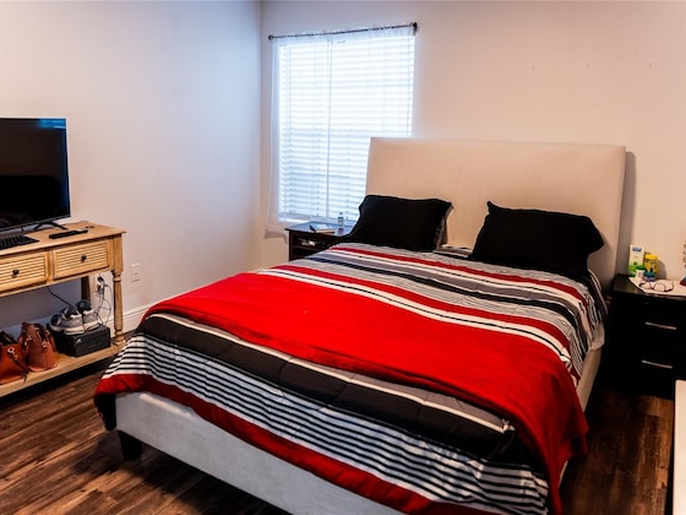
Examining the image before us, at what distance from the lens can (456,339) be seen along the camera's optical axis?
2.17 meters

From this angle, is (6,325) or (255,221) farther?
(255,221)

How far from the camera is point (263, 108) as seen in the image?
4.79 meters

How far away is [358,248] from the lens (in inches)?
143

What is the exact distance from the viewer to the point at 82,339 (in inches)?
125

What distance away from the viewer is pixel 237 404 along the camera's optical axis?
2.07 metres

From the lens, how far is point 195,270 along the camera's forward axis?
4.47 metres

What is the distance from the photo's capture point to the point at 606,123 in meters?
3.53

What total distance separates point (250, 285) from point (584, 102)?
2.33 metres

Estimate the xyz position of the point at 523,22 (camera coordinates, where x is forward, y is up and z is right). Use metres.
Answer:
(3.67, 1.46, 1.13)

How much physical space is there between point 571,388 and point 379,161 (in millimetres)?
2428

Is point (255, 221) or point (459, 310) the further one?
point (255, 221)

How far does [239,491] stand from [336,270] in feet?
3.87

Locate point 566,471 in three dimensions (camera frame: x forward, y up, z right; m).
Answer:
(2.51, -0.91, 0.95)

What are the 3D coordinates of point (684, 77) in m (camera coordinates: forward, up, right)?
(3.30, 1.00, 1.90)

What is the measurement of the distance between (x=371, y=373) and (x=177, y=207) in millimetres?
2711

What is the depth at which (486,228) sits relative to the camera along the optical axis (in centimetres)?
349

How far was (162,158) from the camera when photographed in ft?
13.1

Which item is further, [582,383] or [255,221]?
[255,221]

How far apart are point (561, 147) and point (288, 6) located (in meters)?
2.35

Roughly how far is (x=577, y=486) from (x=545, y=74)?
243cm

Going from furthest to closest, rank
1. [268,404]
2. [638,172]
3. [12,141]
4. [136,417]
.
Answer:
[638,172], [12,141], [136,417], [268,404]

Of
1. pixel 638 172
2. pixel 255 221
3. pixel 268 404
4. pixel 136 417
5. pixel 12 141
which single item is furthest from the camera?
pixel 255 221
